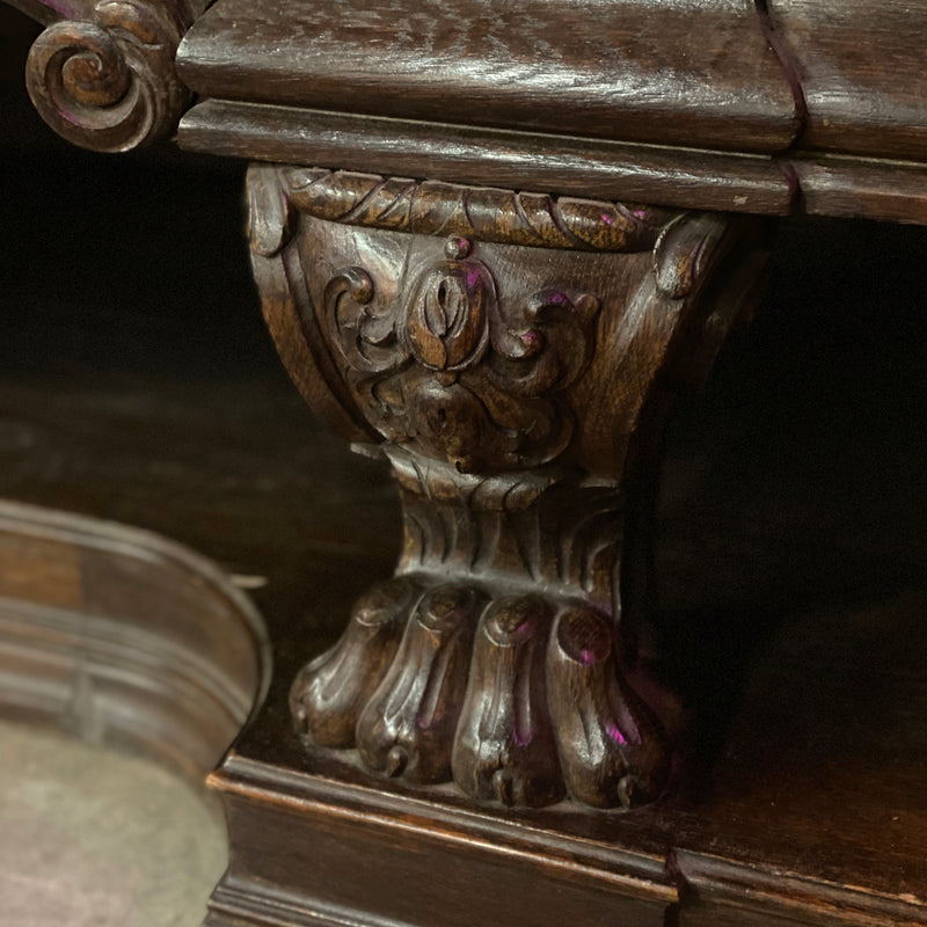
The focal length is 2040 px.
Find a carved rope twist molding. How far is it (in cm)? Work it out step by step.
Pixel: (474, 210)
Opposite edges: (286, 189), (658, 231)
Apparent size = √((658 − 286)² + (231 − 189)²) = 374 px
True size ≈ 12.5 cm
Depth = focal length × true size / apparent size = 2040 × 12.5 / 374 = 68.2 cm
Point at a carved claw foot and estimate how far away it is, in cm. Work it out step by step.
Pixel: (495, 462)
Opposite edges: (481, 189), (518, 801)
Apparent size = √((518 − 481)² + (801 − 189)²) = 613 px
True size ≈ 21.9 cm
Depth = focal length × true size / apparent size = 2040 × 21.9 / 613 = 72.9 cm
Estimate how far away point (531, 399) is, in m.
0.704
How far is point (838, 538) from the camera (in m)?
0.972
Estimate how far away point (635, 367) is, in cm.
69.0
